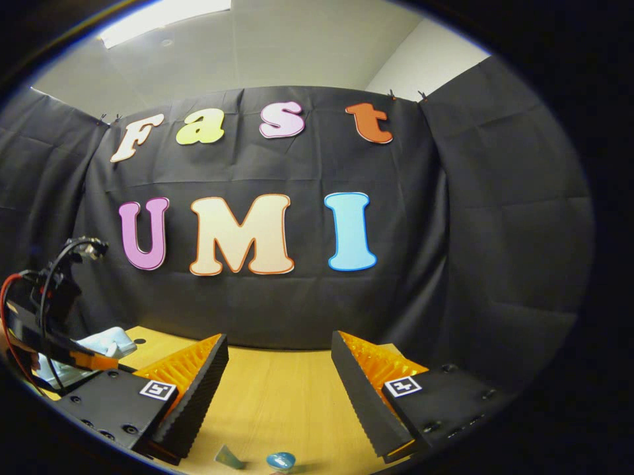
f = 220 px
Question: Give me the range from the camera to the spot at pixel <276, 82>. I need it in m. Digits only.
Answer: 0.919

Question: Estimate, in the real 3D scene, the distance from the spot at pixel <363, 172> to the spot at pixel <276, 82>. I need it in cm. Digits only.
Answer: 84.2

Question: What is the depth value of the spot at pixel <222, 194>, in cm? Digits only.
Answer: 71.7

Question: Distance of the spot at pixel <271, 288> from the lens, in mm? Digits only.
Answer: 699

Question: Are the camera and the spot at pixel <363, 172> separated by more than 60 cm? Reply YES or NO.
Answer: YES.

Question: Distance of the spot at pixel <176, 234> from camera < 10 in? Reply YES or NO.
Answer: NO.

